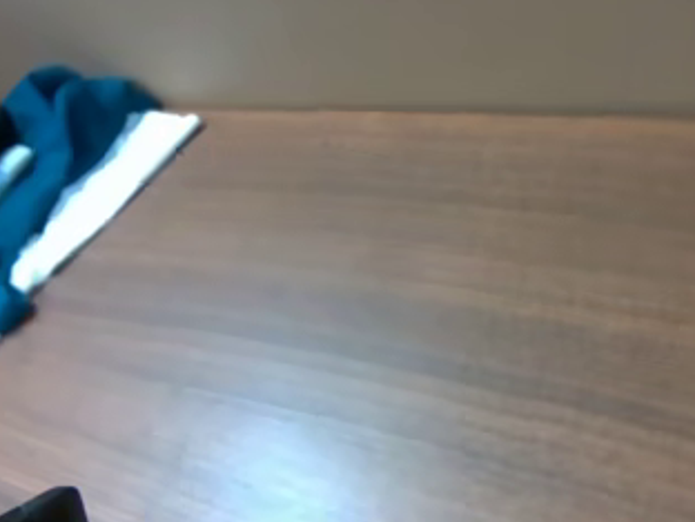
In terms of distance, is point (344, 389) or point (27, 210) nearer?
point (344, 389)

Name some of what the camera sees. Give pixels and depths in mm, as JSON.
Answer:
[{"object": "table", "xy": [529, 286], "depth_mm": 443}]

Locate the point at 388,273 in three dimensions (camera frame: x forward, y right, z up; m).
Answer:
(0.501, 0.030, -0.009)

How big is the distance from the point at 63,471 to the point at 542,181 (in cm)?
37.7

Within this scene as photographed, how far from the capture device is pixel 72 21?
737 millimetres

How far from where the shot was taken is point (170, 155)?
72.0cm

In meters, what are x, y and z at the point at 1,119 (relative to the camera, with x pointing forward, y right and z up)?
(0.778, -0.341, 0.141)

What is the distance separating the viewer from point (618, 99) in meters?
0.49

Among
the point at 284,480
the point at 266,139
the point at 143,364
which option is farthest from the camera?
the point at 266,139

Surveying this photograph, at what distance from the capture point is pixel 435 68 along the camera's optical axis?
1.827 feet

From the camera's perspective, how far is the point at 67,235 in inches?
27.24

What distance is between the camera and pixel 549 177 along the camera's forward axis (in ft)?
1.62

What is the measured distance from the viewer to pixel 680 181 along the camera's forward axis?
17.43 inches

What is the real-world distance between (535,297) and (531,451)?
0.331 ft

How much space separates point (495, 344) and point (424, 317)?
55mm

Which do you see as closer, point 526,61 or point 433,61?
point 526,61

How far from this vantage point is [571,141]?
1.662 feet

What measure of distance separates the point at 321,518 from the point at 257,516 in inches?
1.62
